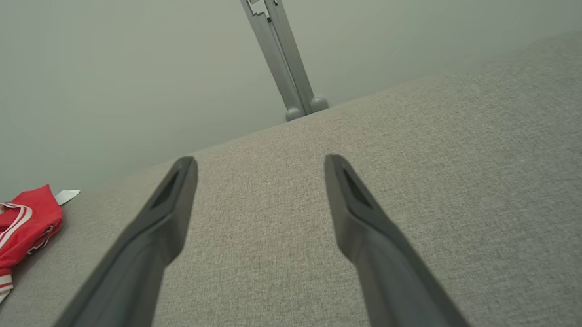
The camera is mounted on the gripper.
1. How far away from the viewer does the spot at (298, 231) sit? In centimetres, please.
26.4 cm
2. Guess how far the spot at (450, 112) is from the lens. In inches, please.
12.9 in
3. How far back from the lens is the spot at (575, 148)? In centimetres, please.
25.1 cm
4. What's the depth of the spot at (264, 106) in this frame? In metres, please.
0.697 m
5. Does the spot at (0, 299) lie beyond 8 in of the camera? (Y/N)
Y
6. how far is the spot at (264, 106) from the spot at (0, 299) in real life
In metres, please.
0.538 m
